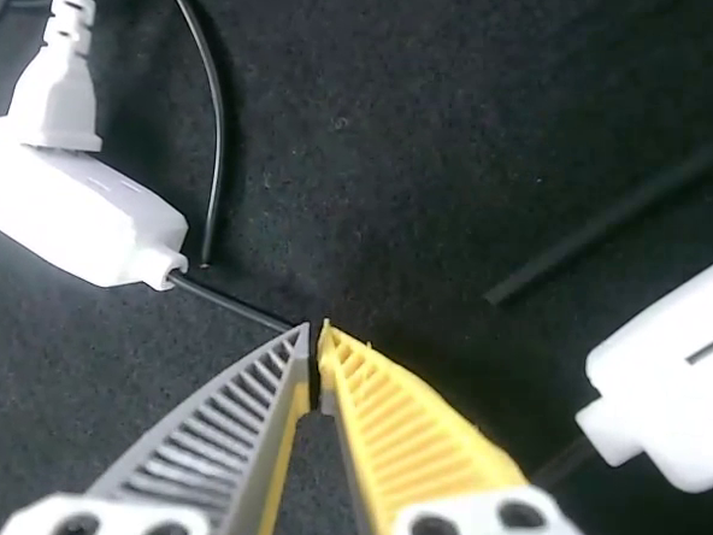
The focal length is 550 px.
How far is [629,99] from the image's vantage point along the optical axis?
0.12 meters

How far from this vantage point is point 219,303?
13.9cm

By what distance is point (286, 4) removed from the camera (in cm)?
13.9

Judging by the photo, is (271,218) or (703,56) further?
(271,218)

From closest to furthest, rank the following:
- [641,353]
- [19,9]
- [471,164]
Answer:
[641,353], [471,164], [19,9]

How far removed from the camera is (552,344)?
0.399 ft

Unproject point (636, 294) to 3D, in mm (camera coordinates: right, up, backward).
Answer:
(58, -6, -117)

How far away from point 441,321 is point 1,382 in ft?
0.45

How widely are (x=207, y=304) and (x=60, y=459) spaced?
6.8 centimetres

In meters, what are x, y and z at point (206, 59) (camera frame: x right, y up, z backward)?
(-0.039, 0.054, -0.141)

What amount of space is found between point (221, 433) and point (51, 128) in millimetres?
91

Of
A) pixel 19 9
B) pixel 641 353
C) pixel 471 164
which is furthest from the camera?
pixel 19 9

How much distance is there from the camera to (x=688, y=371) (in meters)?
0.10

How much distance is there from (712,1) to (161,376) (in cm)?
15.7

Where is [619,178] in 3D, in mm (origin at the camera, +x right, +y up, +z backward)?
(56, 19, -117)

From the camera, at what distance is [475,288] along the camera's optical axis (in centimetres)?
12.6

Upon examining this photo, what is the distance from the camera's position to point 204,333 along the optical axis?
14.7cm

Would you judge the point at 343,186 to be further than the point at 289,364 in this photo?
Yes

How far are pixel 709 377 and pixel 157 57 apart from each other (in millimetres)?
150

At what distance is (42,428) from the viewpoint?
0.535ft

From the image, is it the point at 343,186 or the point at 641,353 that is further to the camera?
the point at 343,186

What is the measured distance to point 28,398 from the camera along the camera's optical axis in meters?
0.17

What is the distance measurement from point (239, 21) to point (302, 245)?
0.06 m
